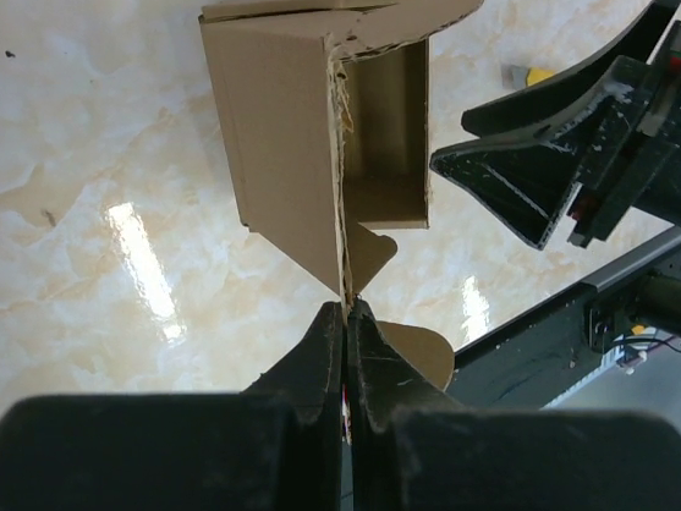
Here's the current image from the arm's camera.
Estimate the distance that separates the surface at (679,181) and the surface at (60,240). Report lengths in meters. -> 0.307 m.
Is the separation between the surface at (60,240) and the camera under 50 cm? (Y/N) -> Y.
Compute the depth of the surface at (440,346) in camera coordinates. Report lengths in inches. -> 7.2 in.
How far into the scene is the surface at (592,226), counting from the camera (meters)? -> 0.226 m.
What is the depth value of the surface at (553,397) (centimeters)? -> 54.2 cm.
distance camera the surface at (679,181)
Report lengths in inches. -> 7.9 in.
